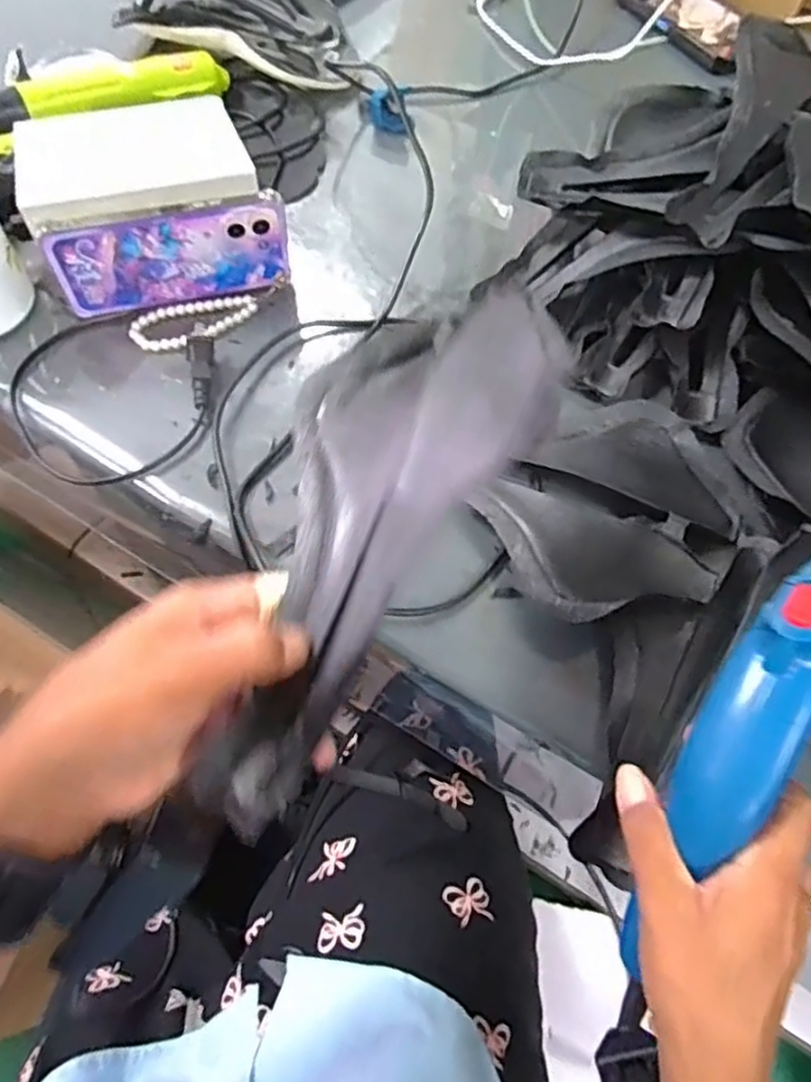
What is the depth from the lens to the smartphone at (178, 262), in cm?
51.6
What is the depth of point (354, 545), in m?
0.266
